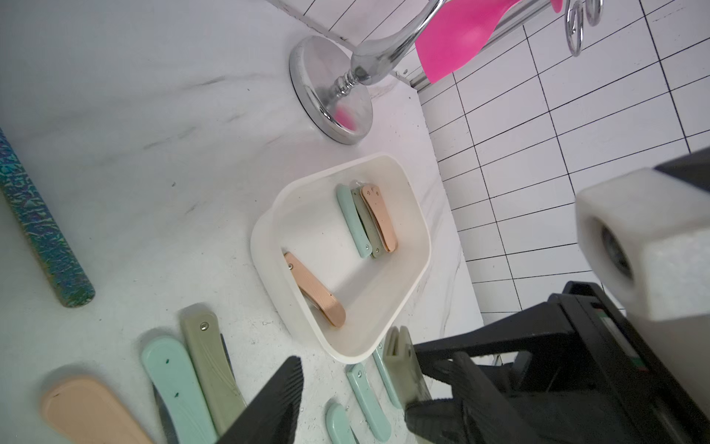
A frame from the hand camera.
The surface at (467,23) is 18.9 centimetres above the countertop.
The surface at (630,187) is 24.8 centimetres above the countertop.
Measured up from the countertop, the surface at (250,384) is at 0.0 centimetres.
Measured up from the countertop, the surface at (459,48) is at 17.0 centimetres.
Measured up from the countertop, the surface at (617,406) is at 23.0 centimetres.
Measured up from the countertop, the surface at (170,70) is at 0.0 centimetres.
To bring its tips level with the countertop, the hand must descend 16.2 centimetres.
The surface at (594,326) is 23.0 centimetres above the countertop.
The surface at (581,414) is 21.9 centimetres above the countertop.
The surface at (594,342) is 22.9 centimetres above the countertop.
